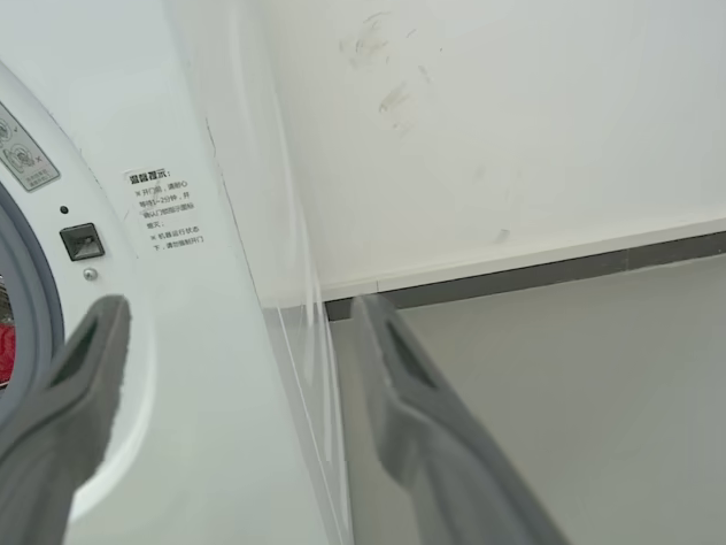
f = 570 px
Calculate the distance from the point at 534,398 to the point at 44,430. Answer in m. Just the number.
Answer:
0.833
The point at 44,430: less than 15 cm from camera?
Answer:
yes
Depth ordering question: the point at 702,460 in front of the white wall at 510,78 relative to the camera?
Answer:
yes
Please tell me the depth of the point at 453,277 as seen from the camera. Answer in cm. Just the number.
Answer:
102.7
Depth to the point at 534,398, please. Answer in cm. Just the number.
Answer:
84.4
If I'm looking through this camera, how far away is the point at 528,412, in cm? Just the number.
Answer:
82.2
